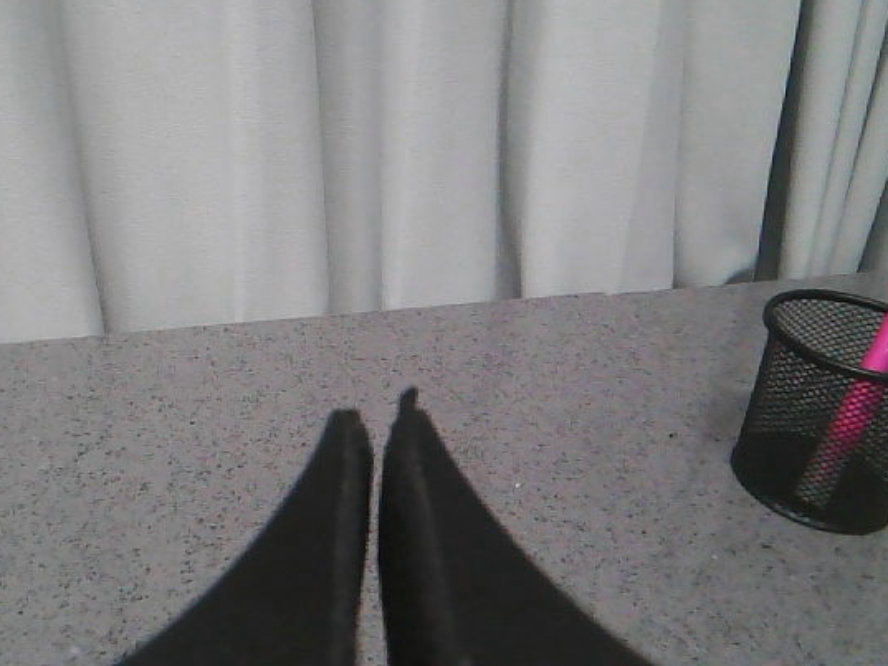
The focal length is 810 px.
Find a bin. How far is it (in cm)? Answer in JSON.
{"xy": [784, 420], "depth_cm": 42.2}
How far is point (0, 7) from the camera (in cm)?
46.7
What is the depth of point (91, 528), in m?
0.400
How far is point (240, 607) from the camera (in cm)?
6.7
